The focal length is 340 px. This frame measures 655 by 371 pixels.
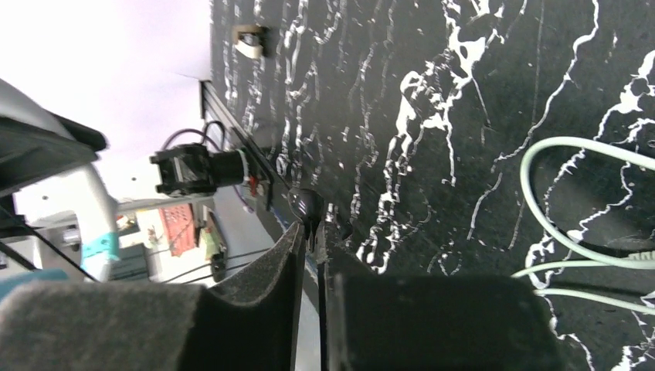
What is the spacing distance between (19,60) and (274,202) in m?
0.544

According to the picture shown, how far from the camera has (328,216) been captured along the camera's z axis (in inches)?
15.53

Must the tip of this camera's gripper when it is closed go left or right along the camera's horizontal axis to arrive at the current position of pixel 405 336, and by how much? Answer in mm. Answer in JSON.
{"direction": "right", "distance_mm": 16}

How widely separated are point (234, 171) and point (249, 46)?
205 millimetres

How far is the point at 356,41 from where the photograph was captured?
0.300 m

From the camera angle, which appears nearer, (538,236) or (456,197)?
(538,236)

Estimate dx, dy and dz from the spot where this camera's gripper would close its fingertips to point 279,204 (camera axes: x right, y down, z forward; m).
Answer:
(-0.069, 0.007, 0.377)

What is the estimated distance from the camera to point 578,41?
161 mm

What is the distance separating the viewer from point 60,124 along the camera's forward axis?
0.258 meters

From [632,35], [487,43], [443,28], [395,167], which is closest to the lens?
[632,35]

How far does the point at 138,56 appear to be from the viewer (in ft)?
2.277

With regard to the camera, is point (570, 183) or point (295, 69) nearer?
point (570, 183)

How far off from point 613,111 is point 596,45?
0.032 meters

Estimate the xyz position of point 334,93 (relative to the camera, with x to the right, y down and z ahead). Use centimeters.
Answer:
(0.6, -9.7, 34.4)

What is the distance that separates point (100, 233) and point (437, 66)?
0.940 ft

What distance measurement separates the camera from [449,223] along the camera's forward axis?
24.6 centimetres

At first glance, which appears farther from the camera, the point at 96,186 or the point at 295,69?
the point at 295,69

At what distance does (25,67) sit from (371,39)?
68.8cm

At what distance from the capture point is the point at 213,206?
93.5 cm

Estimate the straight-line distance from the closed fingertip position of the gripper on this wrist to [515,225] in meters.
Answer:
0.134

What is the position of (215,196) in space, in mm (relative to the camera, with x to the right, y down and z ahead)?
(-299, 21, 892)

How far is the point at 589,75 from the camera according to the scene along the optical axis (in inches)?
6.28

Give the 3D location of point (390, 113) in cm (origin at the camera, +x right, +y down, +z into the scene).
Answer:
(5.2, -6.3, 28.0)

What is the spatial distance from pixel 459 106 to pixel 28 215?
22.55 inches

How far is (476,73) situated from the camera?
209 millimetres

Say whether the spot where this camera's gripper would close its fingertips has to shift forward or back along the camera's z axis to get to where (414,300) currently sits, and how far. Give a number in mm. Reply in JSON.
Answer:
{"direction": "back", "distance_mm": 116}

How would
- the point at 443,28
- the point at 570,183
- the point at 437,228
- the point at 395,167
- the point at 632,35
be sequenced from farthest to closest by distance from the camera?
the point at 395,167
the point at 437,228
the point at 443,28
the point at 570,183
the point at 632,35
